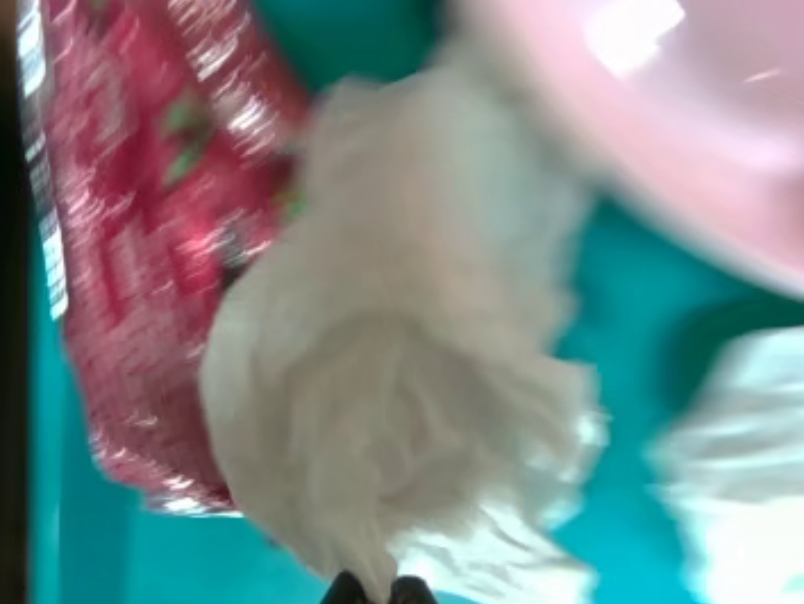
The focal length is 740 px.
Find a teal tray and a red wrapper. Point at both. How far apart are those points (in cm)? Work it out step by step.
Teal tray: pixel (176, 602), depth ≈ 16.9 cm
Red wrapper: pixel (164, 96), depth ≈ 10.9 cm
Difference across the image ≈ 9.7 cm
Depth difference = 16.9 − 10.9 = 6.0 cm
Distance = √(difference across the image² + depth difference²) = √(9.7² + 6.0²) = 11.4 cm
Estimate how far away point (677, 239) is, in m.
0.130
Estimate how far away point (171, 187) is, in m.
0.115
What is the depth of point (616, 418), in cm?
14.1
